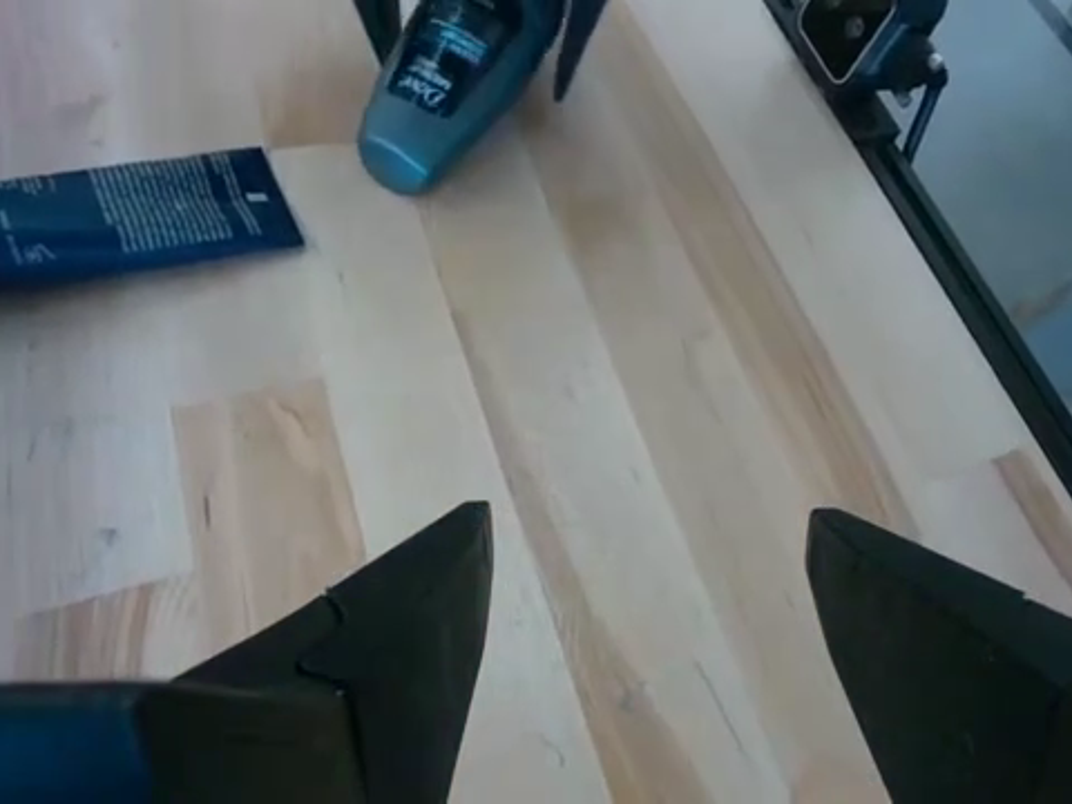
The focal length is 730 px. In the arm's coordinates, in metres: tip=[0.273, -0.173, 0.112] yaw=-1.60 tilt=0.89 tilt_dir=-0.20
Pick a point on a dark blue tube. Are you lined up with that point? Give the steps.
Dark blue tube: pixel (126, 219)
Spot straight below the gripper: (547, 669)
Gap right in the image ≈ -0.135 m
Gap up in the image ≈ 0.118 m
Image right, in the arm's axes = (cos(yaw), sin(yaw)) = (cos(-1.60), sin(-1.60)) = (-0.029, -1.000)
Image up, in the arm's axes = (-sin(yaw), cos(yaw)) = (1.000, -0.029)
Move = gap right × image right + gap up × image up = -0.135 × (-0.029, -1.000) + 0.118 × (1.000, -0.029) = (0.122, 0.132) m
New position = tip + move = (0.273, -0.173) + (0.122, 0.132) = (0.395, -0.041) m
Distance to move = √(0.122² + 0.132²) = 0.180 m
Lined up (within 0.02 m)? 0.180 ≥ 0.02, so no
